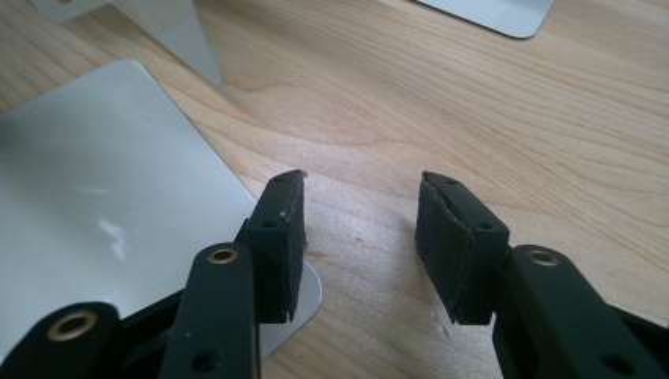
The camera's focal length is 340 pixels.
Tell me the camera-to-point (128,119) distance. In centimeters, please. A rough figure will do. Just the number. 13
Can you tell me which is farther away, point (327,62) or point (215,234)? point (327,62)
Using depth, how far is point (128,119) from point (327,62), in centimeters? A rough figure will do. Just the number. 8
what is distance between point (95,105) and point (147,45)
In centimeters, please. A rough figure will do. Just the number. 4
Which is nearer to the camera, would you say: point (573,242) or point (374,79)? point (573,242)
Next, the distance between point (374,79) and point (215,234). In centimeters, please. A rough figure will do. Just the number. 9
